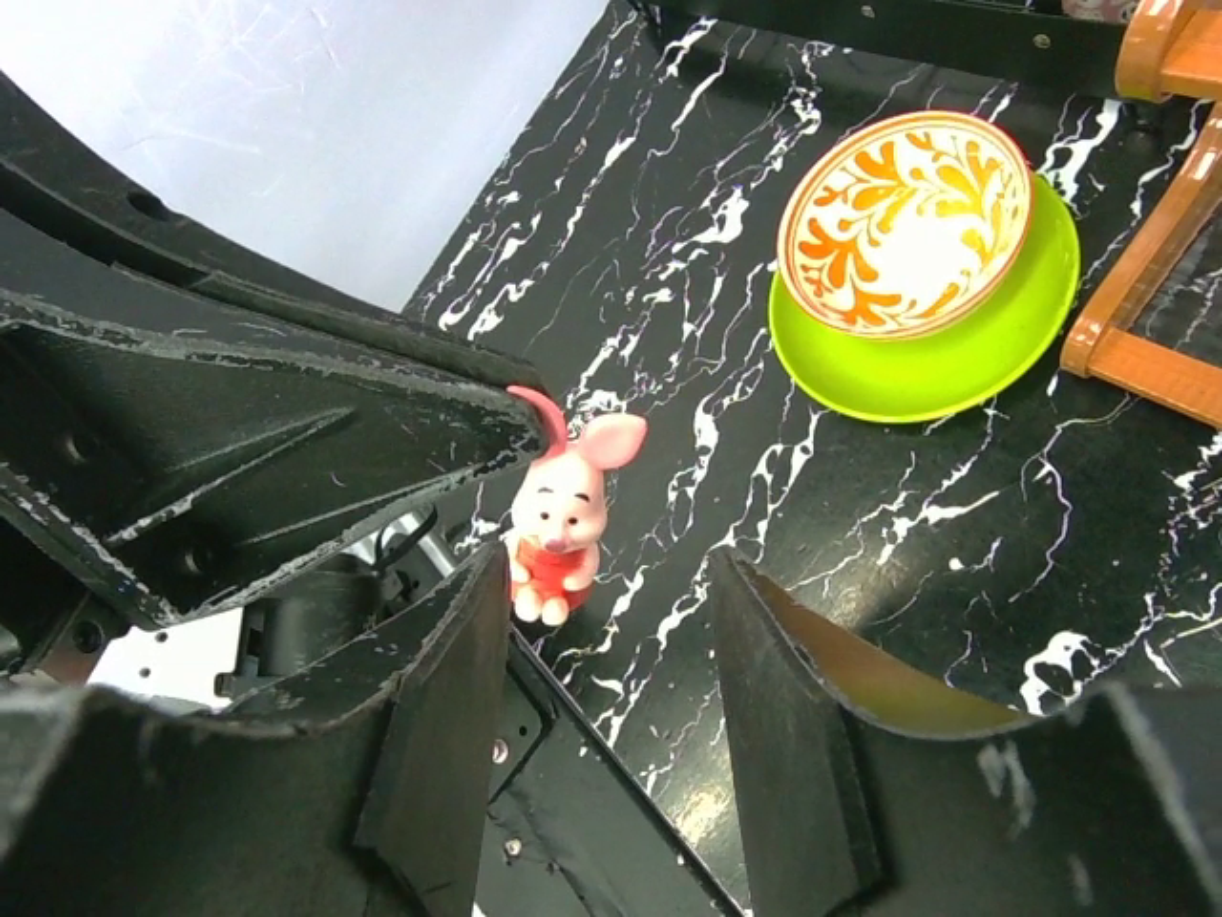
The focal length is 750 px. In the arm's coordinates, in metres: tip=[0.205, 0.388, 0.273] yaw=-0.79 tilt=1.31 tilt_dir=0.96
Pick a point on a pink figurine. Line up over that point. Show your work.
Pink figurine: at (564, 505)
Where the gripper would land: (919, 677)
Offset right in the image ≈ -0.006 m
Offset up in the image ≈ 0.011 m
Image right, in the arm's axes = (cos(yaw), sin(yaw)) = (cos(-0.79), sin(-0.79)) = (0.704, -0.710)
Image up, in the arm's axes = (-sin(yaw), cos(yaw)) = (0.710, 0.704)
Move = offset right × image right + offset up × image up = -0.006 × (0.704, -0.710) + 0.011 × (0.710, 0.704) = (0.004, 0.012) m
Goal = tip + move = (0.205, 0.388) + (0.004, 0.012) = (0.209, 0.400) m
Distance to move = √(0.004² + 0.012²) = 0.013 m
Lined up before moving (within 0.02 m)? 0.013 < 0.02, so yes
